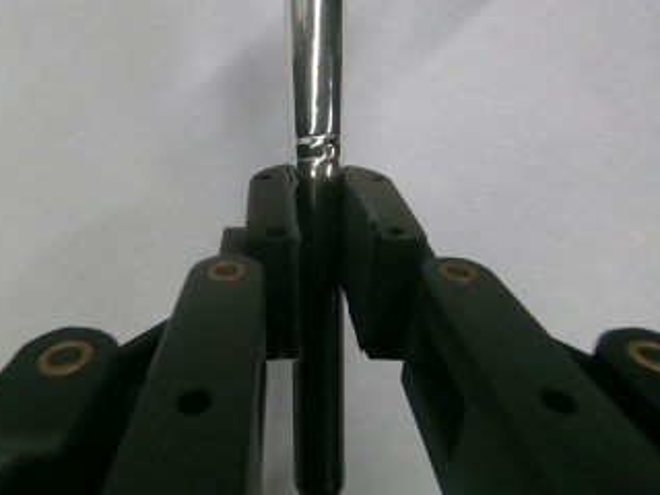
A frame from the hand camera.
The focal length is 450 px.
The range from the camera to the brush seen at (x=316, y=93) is 10.7 centimetres.
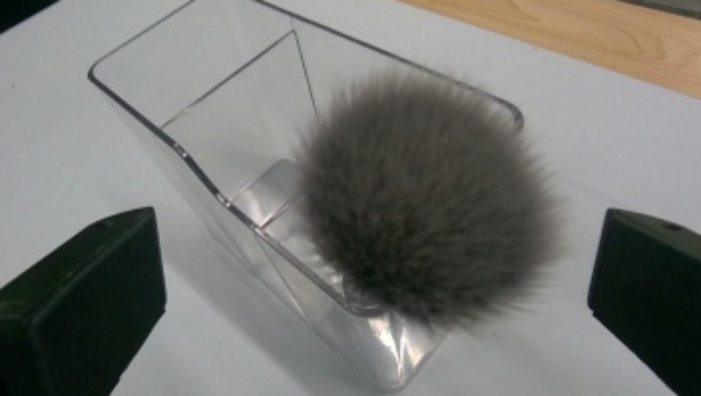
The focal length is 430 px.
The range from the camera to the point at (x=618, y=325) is 8.8 centimetres.
